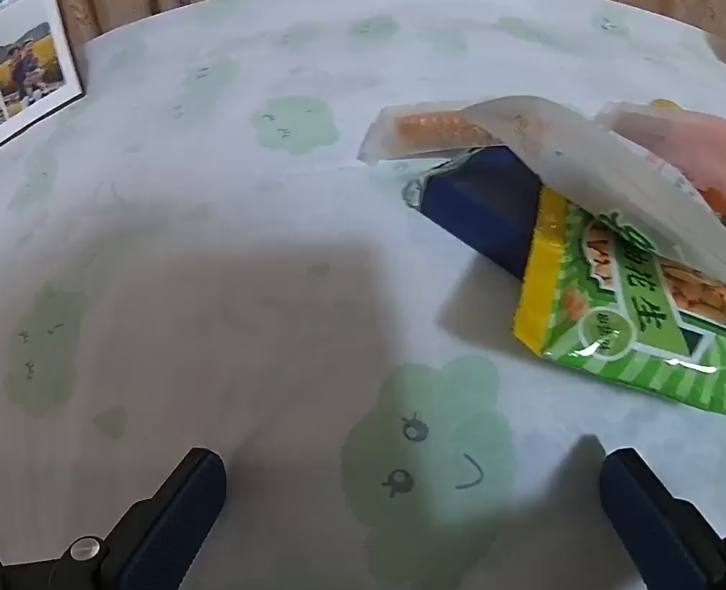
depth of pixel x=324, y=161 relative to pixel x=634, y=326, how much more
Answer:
11.2 cm
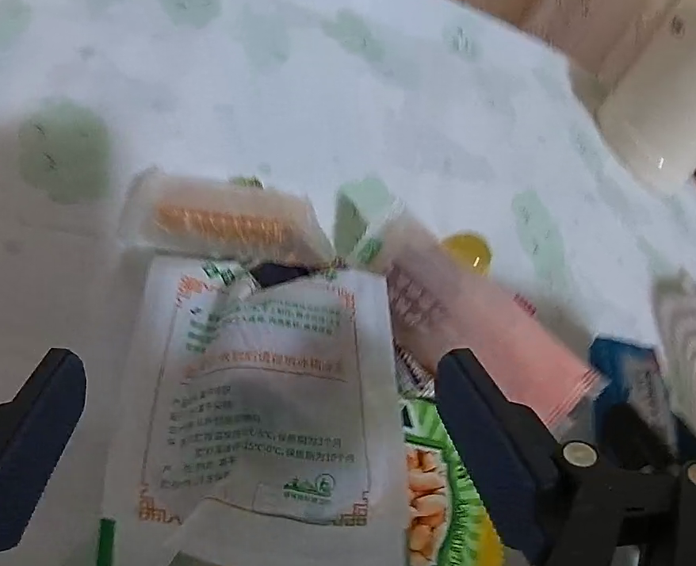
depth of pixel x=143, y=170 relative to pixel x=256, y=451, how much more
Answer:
7.4 cm
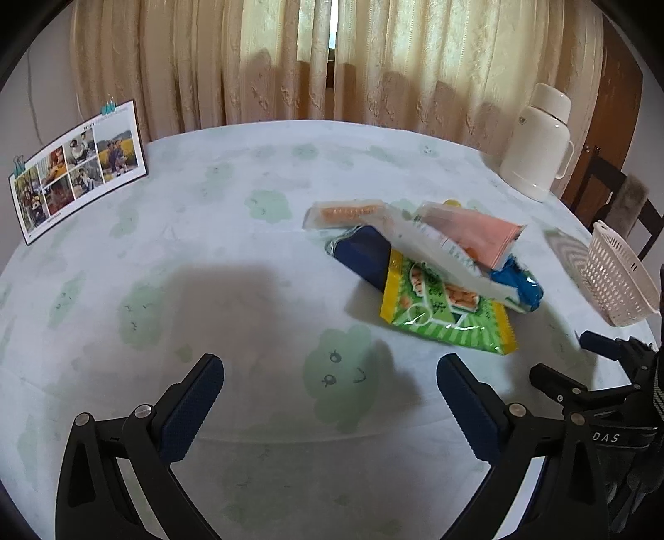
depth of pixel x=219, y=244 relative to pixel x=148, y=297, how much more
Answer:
4.6 cm
